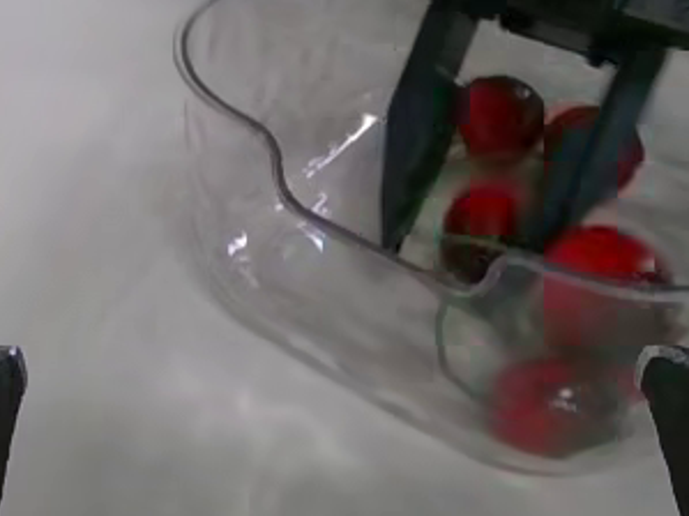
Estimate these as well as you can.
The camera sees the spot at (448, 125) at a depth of 27.1 cm.
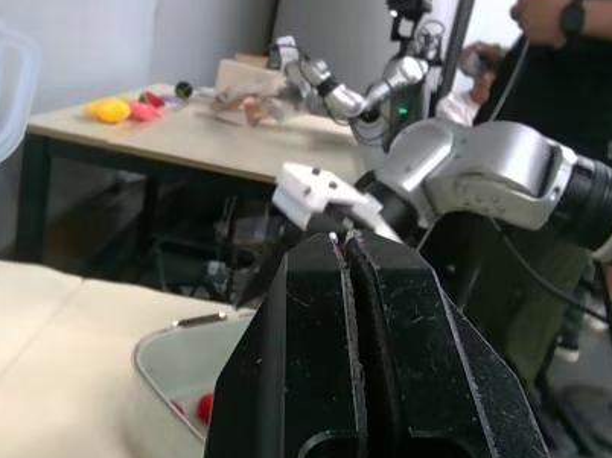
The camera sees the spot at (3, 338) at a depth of 52.1 cm.
